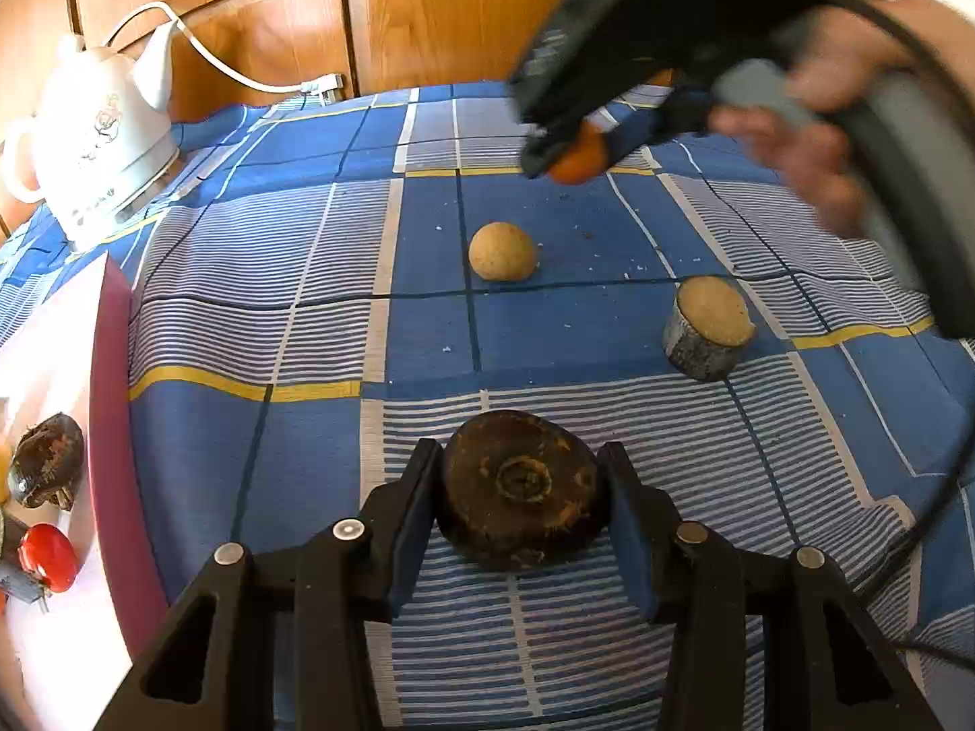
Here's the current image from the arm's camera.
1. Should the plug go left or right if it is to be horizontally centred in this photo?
Right.
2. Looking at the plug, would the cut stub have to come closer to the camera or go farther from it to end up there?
Farther.
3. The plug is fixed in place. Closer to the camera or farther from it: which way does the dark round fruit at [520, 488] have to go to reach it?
Farther.
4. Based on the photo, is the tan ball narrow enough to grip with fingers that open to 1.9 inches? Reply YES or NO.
YES.
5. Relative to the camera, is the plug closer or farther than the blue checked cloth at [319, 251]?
Farther.
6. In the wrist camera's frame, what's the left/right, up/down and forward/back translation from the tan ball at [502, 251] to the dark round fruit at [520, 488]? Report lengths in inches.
0.3 inches to the right, 2.8 inches down and 2.7 inches back.
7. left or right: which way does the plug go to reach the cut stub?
Right.
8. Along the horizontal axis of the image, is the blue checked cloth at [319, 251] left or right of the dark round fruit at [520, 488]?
Left.
